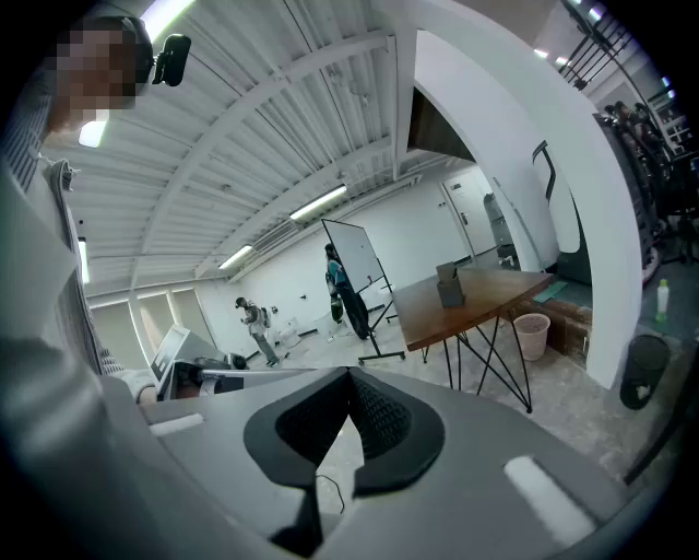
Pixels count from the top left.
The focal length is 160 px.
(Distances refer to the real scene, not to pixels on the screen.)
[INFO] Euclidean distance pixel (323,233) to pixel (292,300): 2.02 m
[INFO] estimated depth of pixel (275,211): 2.64 m
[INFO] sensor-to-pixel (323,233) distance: 4.01 m
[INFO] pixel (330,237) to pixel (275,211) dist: 1.62 m
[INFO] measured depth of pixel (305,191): 2.48 m
